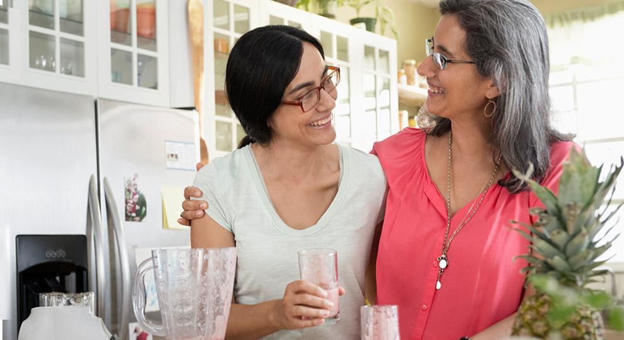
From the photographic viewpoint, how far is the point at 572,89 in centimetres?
609

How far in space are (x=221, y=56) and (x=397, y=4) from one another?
2786 millimetres

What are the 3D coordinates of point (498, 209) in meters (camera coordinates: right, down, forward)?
(0.43, 0.09, 1.72)

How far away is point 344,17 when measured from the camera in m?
5.69

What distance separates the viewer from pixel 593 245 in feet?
2.98

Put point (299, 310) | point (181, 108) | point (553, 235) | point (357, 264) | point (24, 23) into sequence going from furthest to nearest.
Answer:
1. point (181, 108)
2. point (24, 23)
3. point (357, 264)
4. point (299, 310)
5. point (553, 235)

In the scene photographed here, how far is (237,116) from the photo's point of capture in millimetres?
1863

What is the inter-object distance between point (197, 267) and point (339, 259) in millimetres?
667

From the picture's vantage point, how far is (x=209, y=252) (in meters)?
1.09

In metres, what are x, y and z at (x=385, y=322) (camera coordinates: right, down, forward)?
(0.11, 0.22, 1.11)

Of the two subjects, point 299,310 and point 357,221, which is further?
point 357,221

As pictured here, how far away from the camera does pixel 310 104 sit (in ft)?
5.75

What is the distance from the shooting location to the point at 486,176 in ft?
5.98

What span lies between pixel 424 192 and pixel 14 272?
5.10 ft

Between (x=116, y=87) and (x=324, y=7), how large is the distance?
2.04 meters

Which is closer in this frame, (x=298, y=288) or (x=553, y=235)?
(x=553, y=235)

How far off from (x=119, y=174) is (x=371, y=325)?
2087 millimetres

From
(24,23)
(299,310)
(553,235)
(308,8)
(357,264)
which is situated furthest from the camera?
(308,8)

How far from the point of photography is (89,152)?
2908mm

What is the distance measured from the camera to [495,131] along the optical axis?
1782mm

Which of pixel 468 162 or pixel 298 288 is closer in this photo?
pixel 298 288

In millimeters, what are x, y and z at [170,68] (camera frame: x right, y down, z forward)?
(-656, -470, 3510)

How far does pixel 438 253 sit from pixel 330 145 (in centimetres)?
41
